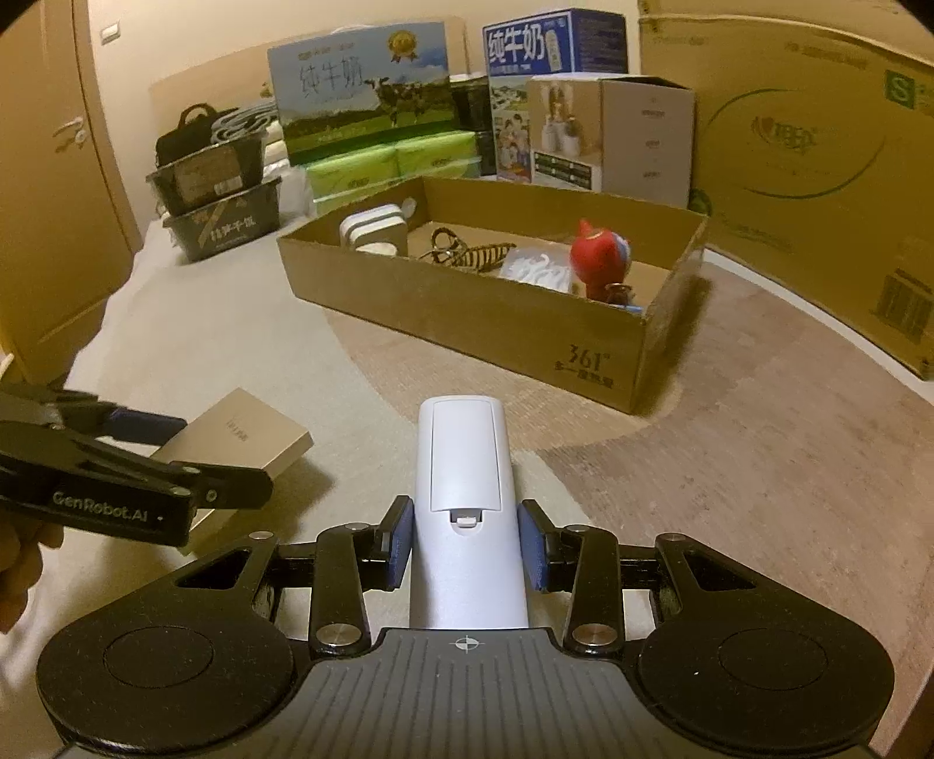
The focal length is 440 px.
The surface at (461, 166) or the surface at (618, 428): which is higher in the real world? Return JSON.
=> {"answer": "surface at (461, 166)"}
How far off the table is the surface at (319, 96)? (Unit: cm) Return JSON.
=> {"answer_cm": 18.9}
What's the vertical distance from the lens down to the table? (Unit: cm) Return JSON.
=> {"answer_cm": 17.5}
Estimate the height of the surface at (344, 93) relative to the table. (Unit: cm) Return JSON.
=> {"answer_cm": 18.6}
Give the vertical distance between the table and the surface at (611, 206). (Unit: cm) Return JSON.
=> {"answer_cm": 5.3}
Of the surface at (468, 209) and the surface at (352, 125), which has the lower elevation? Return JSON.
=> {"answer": "surface at (468, 209)"}
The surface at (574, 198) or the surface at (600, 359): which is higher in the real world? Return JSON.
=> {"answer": "surface at (574, 198)"}
